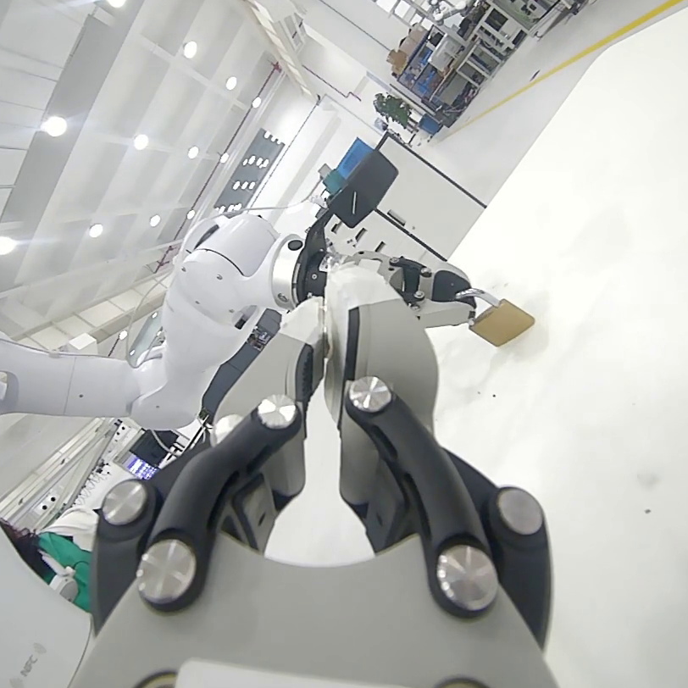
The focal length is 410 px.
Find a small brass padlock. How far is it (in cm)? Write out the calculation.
Location: (502, 321)
Opposite edges: (486, 340), (519, 307)
Span in the image = √((519 - 486)² + (340 - 307)²) = 47 px
Real span ≈ 4.0 cm
Distance = focal length · real span / span in the image = 410 · 4.0 / 47 = 34.9 cm
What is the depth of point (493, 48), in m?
5.874
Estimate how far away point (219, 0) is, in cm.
484.6
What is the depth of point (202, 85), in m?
5.522
